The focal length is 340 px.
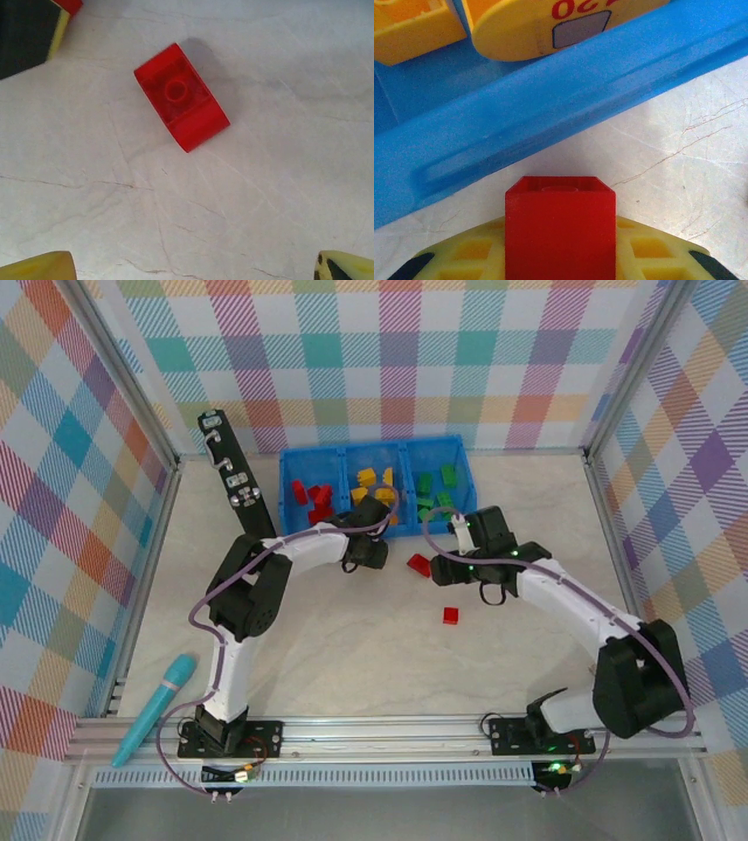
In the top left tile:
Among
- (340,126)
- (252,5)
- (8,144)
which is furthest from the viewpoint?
(8,144)

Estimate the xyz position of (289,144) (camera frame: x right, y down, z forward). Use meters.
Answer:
(0.060, 0.003, 0.202)

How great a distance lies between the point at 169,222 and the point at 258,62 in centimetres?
11.3

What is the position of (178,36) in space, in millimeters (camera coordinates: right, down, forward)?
(-5, -68, 225)

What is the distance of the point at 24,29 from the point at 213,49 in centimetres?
11.0

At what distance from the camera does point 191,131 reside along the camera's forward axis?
198 mm

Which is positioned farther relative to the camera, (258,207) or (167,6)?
(167,6)

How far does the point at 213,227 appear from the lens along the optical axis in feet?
0.669

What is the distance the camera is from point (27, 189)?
232mm

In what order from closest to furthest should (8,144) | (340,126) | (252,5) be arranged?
(340,126)
(252,5)
(8,144)

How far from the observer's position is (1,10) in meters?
0.169

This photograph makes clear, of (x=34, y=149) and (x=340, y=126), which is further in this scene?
(x=34, y=149)

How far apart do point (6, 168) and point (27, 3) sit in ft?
0.383

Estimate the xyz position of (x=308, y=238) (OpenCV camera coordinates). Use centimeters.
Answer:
(6.9, 5.6, 19.3)

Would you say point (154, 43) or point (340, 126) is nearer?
point (340, 126)

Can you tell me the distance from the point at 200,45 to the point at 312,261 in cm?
14.6

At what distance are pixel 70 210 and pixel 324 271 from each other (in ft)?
0.580

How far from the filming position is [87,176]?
8.83 inches

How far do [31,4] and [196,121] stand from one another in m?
0.108

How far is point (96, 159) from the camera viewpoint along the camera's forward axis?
22.5cm

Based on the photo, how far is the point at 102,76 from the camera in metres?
0.232

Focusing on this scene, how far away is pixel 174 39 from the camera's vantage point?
22.5 cm

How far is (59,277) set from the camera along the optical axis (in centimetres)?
8.3
